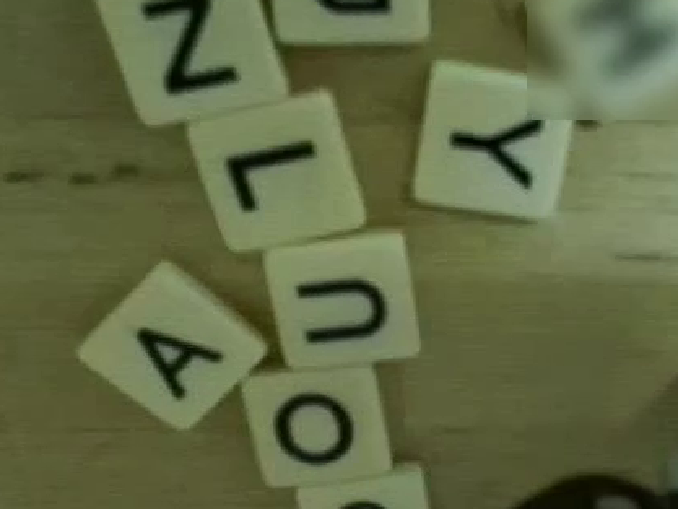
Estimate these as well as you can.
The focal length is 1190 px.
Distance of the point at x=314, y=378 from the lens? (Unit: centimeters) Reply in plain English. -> The range from the camera to the point at x=314, y=378 is 16.9 cm.
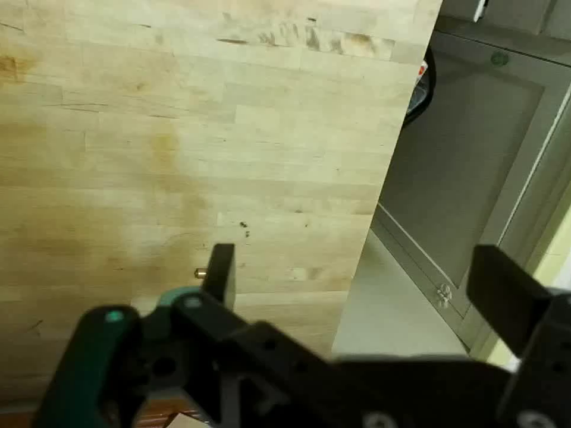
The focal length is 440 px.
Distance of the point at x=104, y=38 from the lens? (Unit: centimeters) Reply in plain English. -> The range from the camera to the point at x=104, y=38 is 42.7 cm.
